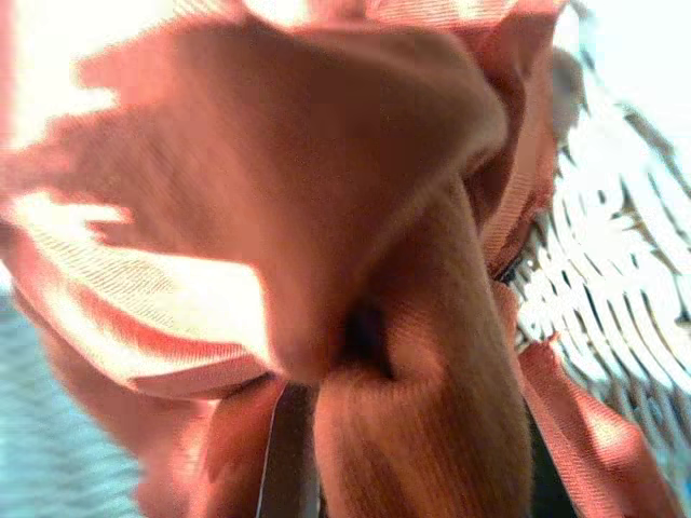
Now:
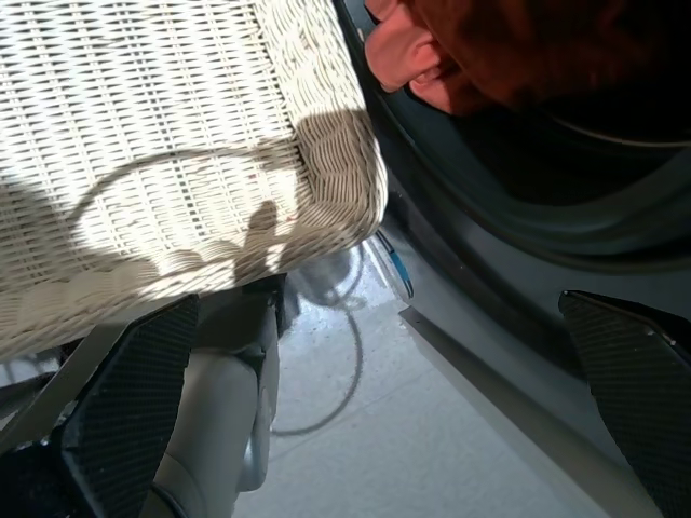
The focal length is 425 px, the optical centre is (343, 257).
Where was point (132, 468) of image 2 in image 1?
on the gripper
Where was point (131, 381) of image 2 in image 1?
on the gripper
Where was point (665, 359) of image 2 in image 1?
on the gripper
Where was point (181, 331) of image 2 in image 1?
on the gripper
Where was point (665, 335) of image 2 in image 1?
on the gripper
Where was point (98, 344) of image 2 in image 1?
on the gripper
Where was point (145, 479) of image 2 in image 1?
on the gripper
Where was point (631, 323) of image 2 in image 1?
on the gripper
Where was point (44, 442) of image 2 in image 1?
on the gripper
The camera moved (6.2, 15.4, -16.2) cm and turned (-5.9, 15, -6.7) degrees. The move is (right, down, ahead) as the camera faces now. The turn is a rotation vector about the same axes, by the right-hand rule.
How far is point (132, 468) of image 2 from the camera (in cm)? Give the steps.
Same point in image 1: it moves with the camera, so can't triangulate
Estimated depth ~ 7.4 cm
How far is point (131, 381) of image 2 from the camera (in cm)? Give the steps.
Same point in image 1: it moves with the camera, so can't triangulate
Estimated depth ~ 7.3 cm
